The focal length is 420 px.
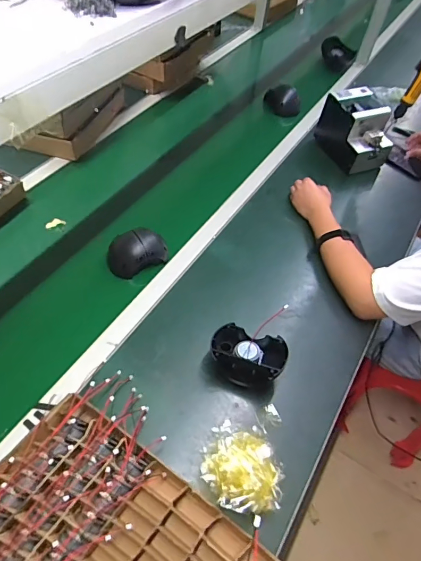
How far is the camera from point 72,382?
2.343 ft

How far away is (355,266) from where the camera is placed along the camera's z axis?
0.852 m

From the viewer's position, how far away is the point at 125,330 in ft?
2.591

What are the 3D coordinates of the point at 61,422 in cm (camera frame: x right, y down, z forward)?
(-22.8, 21.7, 63.6)

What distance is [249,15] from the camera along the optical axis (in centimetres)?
169.0

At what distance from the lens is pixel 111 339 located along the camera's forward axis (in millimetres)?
778

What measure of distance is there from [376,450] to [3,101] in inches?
57.10

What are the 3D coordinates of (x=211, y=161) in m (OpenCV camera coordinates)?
(0.004, -0.539, 1.875)

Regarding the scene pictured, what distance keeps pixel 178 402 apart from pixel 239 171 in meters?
1.261

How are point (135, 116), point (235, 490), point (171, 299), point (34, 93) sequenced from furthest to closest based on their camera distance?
point (135, 116) > point (171, 299) > point (235, 490) > point (34, 93)

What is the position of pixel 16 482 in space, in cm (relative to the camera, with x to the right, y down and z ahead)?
(-27.2, 28.2, 58.1)

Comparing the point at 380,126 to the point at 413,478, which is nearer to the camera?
the point at 380,126

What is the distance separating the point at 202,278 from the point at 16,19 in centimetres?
55.1

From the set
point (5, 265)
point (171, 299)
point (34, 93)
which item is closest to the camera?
point (34, 93)

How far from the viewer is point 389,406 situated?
149.1 centimetres

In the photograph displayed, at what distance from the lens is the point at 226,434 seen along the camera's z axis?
635 mm

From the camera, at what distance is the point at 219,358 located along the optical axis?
0.724m

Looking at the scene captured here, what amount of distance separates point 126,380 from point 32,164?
0.657 meters

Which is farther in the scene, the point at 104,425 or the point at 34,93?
the point at 104,425

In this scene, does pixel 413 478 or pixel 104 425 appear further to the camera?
pixel 413 478

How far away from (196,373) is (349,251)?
41.2 centimetres

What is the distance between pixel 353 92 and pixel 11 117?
1.046 meters

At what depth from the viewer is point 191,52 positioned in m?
1.329
